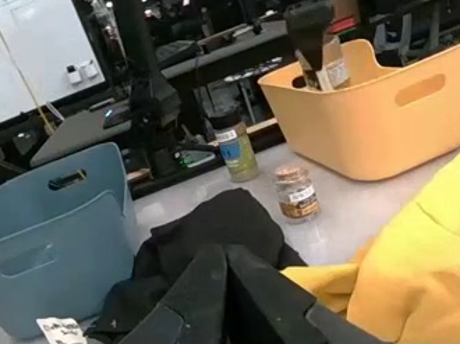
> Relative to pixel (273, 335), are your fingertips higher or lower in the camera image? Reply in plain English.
In the camera image, the fingertips appear higher than pixel (273, 335).
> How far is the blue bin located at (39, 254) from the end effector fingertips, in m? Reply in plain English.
The blue bin located at (39, 254) is located 0.397 meters from the end effector's fingertips.
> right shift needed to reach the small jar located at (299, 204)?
yes
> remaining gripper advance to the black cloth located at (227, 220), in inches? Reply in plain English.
Along the gripper's pointing direction, the black cloth located at (227, 220) lies ahead of the fingertips by 12.6 inches.
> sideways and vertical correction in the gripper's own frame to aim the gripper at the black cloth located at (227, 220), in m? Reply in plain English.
The sideways and vertical offset from the gripper's axis to the black cloth located at (227, 220) is 0.031 meters to the right and 0.138 meters down.
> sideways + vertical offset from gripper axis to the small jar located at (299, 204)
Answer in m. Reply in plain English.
To center the small jar located at (299, 204) on the tool axis, the gripper moves 0.112 meters to the right and 0.138 meters down.
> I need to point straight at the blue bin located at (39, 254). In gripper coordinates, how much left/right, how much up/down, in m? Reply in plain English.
The in-plane displacement from the gripper axis to the blue bin located at (39, 254) amounts to 0.163 meters to the left and 0.175 meters down.
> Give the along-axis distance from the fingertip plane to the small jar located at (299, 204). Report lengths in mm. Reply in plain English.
The remaining forward travel before the fingers are even with the small jar located at (299, 204) is 363 millimeters.
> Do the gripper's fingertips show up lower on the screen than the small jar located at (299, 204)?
Yes.
